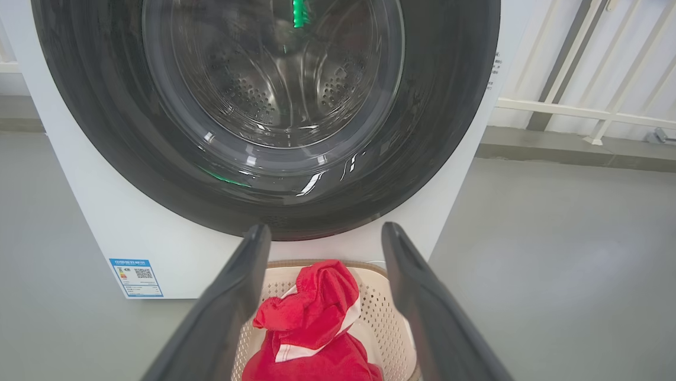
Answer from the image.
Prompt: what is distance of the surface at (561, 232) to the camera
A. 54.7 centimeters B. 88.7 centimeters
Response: B. 88.7 centimeters

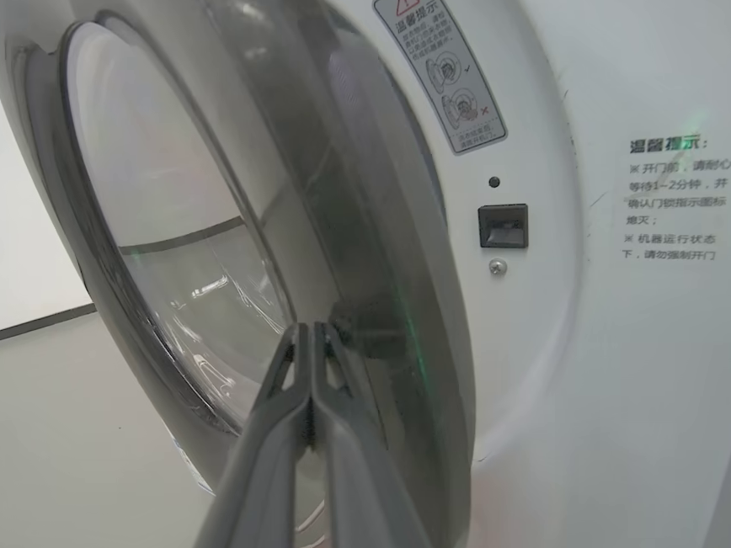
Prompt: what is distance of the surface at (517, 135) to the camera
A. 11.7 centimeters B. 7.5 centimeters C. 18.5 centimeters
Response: C. 18.5 centimeters

